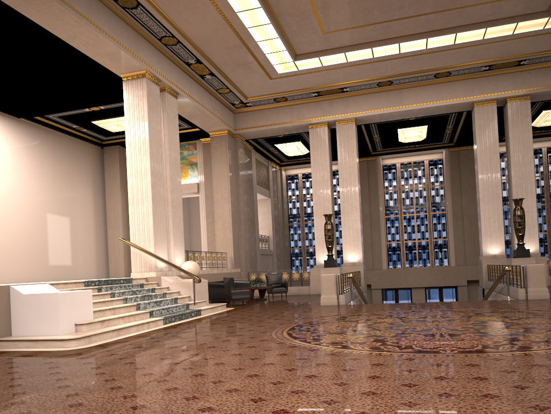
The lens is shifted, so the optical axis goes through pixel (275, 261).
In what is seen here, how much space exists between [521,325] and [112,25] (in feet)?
34.4

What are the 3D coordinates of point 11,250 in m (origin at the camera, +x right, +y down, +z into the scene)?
(-8.32, -0.33, 14.91)

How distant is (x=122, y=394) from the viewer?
4052mm

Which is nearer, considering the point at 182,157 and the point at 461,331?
the point at 461,331

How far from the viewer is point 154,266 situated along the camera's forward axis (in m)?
12.4

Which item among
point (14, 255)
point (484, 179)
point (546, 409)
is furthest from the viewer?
point (484, 179)

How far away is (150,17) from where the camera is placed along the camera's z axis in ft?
37.6

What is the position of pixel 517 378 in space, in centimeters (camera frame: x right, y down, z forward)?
(201, 97, 393)

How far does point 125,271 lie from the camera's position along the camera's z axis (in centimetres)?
1927

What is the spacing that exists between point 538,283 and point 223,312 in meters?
7.45

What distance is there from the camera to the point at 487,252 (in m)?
16.1

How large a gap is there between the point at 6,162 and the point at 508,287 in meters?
14.9

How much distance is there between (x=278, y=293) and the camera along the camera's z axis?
16.6 metres

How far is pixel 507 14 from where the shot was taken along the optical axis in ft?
41.4

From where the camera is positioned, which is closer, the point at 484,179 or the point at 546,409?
the point at 546,409

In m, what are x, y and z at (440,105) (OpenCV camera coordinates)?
(5.74, -5.38, 16.43)

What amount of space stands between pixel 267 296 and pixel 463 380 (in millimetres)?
13721

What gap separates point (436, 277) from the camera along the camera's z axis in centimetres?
2262

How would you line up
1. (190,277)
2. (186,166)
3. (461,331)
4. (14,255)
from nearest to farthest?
(461,331)
(190,277)
(14,255)
(186,166)

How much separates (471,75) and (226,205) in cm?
964

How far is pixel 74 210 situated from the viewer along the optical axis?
1785 cm

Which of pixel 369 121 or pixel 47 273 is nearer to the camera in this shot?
pixel 47 273

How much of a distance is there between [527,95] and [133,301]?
1422cm
